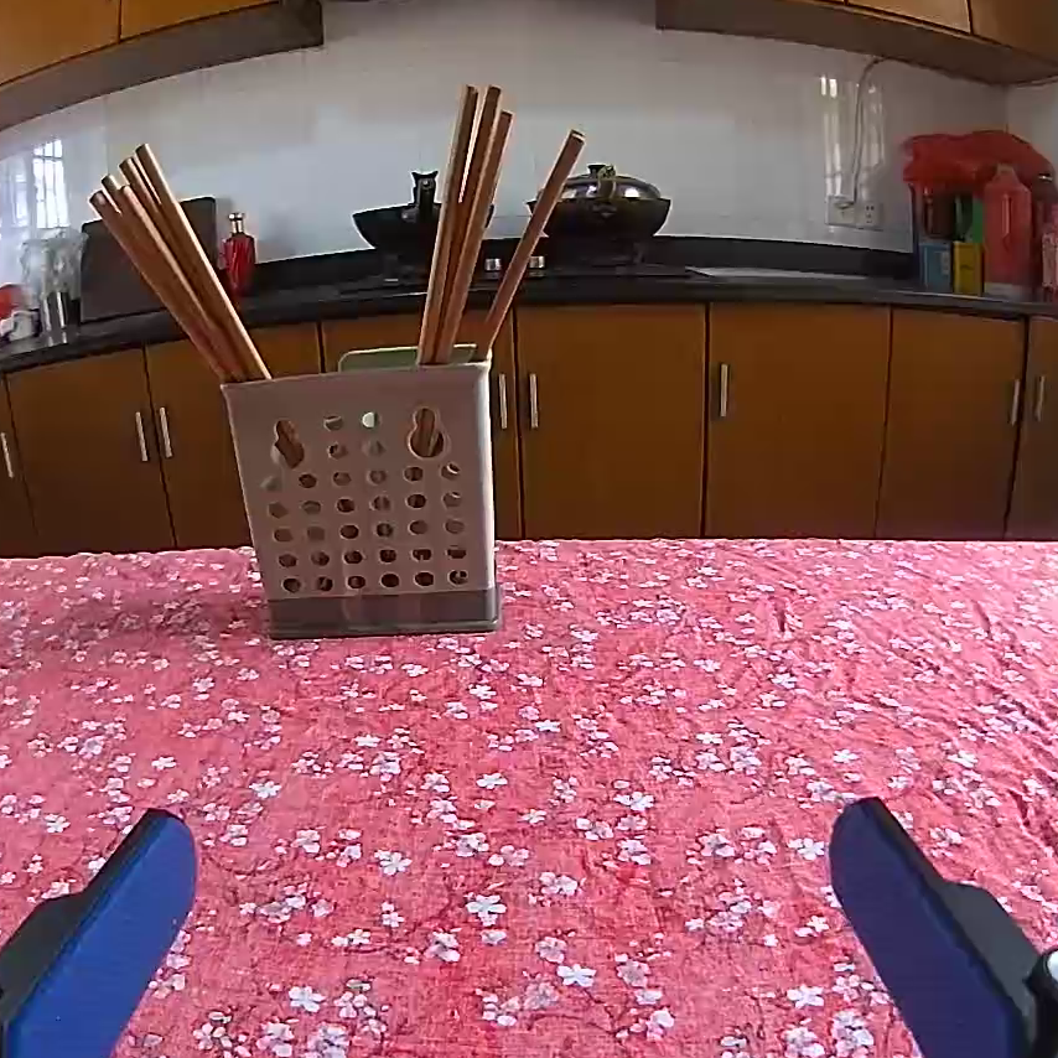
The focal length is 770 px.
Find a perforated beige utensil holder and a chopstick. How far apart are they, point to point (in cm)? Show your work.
Perforated beige utensil holder: at (368, 471), depth ~ 36.9 cm
Chopstick: at (527, 248), depth ~ 31.2 cm
Offset across the image ~ 11.9 cm
Depth offset = 36.9 - 31.2 = 5.7 cm
Straight-line distance = sqrt(offset across the image**2 + depth offset**2) = sqrt(11.9**2 + 5.7**2) = 13.2 cm
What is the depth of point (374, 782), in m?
0.29
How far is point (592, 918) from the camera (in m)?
0.23
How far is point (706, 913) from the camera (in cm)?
22.5
